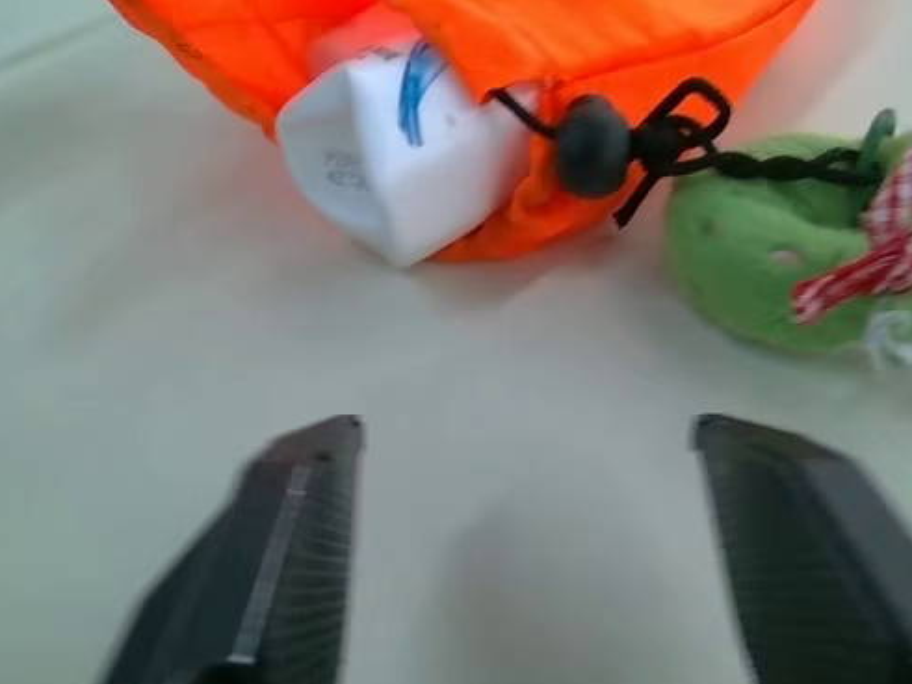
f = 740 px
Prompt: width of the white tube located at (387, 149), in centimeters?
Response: ~4.5cm

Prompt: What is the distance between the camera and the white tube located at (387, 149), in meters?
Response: ~0.143m

